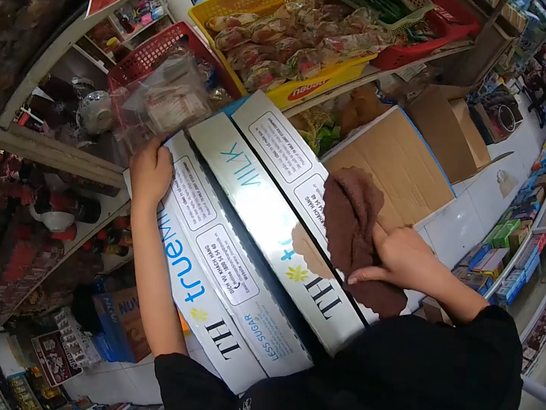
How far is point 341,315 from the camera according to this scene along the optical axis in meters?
0.279

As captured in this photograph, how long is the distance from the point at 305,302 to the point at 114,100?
1.793 ft

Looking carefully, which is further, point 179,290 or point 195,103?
point 195,103

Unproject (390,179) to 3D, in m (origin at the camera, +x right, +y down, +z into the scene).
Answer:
(0.313, -0.067, 0.562)

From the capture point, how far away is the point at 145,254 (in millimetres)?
272

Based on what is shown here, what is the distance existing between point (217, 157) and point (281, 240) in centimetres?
14.4

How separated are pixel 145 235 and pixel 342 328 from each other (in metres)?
0.293

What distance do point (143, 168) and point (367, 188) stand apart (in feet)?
0.980

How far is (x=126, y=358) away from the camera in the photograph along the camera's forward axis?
0.589m

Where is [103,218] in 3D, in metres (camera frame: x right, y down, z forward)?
(-0.416, 0.033, 0.467)

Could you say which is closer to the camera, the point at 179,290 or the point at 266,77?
the point at 179,290

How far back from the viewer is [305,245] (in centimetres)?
29.9

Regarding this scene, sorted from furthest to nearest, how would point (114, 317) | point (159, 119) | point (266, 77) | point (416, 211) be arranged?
point (114, 317), point (416, 211), point (159, 119), point (266, 77)

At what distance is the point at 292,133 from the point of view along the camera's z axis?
31.5cm

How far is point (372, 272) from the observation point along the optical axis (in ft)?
0.899

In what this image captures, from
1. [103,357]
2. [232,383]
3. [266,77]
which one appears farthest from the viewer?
[103,357]

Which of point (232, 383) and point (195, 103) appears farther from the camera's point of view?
point (195, 103)

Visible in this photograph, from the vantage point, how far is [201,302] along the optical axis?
11.41 inches

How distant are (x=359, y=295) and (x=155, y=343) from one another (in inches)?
11.52

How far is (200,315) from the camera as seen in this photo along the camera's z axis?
28.6 cm

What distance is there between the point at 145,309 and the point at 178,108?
0.342 metres

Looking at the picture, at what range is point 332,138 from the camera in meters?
0.699

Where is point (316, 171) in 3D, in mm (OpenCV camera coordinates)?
(58, -44, 307)
